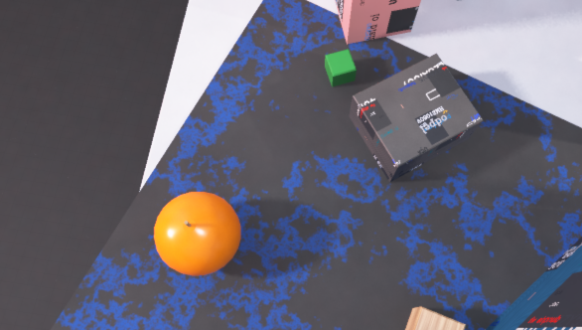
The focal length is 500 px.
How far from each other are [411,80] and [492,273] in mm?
169

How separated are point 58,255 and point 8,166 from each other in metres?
0.27

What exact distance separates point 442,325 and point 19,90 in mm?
1362

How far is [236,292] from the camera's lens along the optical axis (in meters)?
0.40

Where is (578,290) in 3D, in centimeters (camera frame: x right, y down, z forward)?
(17.4, 7.6, 28.8)

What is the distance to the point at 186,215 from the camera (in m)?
0.36

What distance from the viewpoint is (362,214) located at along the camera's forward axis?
410 millimetres

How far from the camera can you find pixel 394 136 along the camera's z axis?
386mm

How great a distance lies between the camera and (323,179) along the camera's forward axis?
421 millimetres

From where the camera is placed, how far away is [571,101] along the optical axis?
17.15 inches

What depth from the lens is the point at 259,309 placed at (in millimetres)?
390

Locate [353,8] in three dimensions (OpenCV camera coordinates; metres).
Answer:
(0.051, -0.126, 0.410)

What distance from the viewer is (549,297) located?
1.049ft
